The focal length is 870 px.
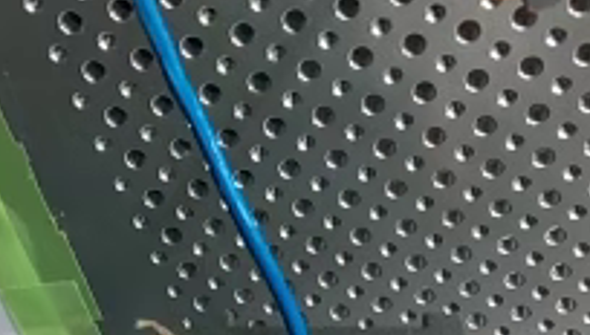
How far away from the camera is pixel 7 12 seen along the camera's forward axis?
1.083ft

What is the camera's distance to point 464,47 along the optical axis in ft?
1.07

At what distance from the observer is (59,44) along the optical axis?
336 millimetres

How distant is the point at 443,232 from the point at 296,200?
0.07 meters

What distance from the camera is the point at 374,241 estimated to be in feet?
1.23

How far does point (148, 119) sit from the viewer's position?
35.0 centimetres

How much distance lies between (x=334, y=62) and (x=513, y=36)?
0.218 ft

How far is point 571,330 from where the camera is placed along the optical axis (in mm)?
399

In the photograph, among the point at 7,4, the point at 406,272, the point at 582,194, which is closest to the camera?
the point at 7,4

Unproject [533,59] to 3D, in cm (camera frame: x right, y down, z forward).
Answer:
(9.0, -4.1, 33.0)

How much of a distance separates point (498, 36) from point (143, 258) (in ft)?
0.59

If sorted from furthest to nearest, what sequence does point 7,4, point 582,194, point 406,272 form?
1. point 406,272
2. point 582,194
3. point 7,4

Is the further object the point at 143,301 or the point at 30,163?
the point at 143,301

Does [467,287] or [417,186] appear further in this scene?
[467,287]

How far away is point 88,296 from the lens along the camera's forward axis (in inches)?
15.81

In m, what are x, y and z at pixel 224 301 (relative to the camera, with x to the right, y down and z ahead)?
(-0.033, 0.062, 0.398)

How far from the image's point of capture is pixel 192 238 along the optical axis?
1.247ft

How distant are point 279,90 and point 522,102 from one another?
0.09 meters

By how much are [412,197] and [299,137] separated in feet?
0.18

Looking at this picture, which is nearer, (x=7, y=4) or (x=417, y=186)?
(x=7, y=4)

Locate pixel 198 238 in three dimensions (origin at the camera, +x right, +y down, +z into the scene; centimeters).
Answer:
(-4.2, 3.1, 38.0)

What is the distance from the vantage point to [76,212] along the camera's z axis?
0.38 metres

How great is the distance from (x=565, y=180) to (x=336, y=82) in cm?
10.2
